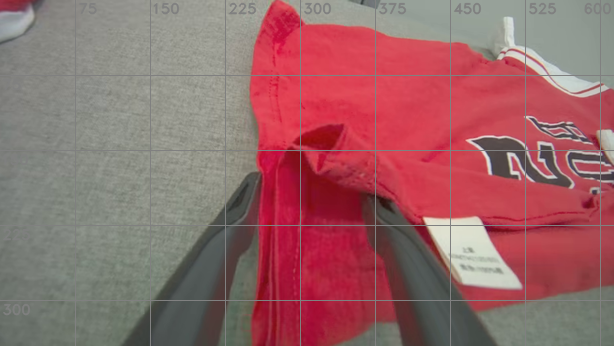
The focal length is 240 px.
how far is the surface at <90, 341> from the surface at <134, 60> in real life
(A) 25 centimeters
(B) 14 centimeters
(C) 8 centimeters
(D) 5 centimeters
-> B
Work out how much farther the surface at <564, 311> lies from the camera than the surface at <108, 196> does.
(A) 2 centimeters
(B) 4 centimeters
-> A
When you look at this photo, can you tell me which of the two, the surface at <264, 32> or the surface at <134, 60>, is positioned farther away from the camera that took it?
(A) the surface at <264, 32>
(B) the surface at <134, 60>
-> A
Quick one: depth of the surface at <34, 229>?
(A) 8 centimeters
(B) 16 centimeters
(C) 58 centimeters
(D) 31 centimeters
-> A
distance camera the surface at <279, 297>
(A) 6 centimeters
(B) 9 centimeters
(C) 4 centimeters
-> B
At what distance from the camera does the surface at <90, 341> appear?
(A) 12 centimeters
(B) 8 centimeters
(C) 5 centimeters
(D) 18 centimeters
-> B
